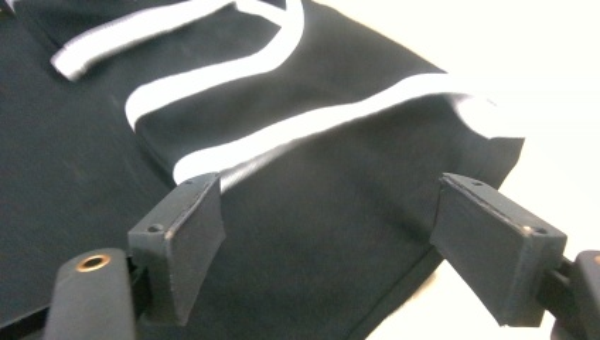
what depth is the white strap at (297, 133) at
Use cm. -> The depth is 15.9cm.
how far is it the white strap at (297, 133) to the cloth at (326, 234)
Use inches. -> I get 2.2in.
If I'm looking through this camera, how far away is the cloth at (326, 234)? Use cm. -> It's 12.9cm away.
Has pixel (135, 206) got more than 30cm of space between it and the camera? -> No
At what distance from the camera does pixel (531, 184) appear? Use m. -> Close to 0.141m.
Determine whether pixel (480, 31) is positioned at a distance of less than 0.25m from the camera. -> Yes
